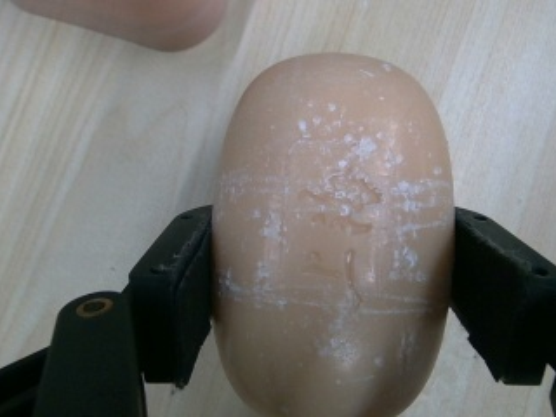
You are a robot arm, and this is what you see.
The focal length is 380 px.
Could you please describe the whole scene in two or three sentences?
A peach-coloured, rounded bar of soap sits between two black gripper jaws above a pale wood-grain surface. Its face has worn markings and scattered white flecks. Part of another pinkish-peach rounded object is visible at the top left.
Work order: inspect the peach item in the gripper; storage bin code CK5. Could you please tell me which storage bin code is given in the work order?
The storage bin code is CK5.
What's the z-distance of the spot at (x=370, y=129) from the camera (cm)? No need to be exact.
7
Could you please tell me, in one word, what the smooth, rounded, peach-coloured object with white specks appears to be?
Soap
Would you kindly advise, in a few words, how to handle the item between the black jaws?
Grip it gently but securely, as it may slip.
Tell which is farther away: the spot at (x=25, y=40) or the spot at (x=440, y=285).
spot at (x=25, y=40)
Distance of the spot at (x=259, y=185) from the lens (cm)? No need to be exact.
8
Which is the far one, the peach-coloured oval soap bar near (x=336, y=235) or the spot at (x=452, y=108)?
spot at (x=452, y=108)
